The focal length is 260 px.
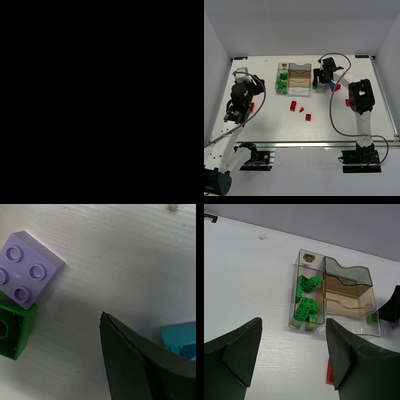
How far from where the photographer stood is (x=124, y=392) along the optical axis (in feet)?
0.350

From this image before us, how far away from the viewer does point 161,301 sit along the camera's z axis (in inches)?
6.13

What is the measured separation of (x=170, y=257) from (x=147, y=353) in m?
0.072

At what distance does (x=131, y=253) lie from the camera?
0.488 ft

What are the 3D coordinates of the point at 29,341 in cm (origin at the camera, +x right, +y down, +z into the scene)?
(-4.6, 2.7, 17.2)

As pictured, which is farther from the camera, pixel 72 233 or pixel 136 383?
pixel 72 233

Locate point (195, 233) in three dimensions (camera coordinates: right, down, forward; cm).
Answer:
(5.0, -3.6, 14.3)

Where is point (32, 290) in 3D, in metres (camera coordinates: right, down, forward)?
(-0.036, -0.006, 0.141)

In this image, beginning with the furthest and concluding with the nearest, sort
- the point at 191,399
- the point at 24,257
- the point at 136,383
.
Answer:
the point at 24,257 → the point at 136,383 → the point at 191,399

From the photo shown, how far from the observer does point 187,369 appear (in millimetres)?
79

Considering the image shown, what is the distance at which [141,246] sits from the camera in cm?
14.7

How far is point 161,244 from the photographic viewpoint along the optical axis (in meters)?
0.146

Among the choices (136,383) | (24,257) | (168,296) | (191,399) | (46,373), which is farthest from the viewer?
(46,373)

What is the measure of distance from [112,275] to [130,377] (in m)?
0.069

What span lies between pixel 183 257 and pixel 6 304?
0.101 meters

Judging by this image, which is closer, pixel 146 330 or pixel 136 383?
pixel 136 383

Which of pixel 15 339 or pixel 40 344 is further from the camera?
pixel 40 344

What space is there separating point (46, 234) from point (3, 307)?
4.9 cm

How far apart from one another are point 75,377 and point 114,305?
5.7 centimetres

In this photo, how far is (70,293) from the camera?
0.159m

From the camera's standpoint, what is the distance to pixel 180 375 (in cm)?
6.7

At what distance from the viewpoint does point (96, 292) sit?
0.516 ft

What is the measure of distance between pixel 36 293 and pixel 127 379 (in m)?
0.068
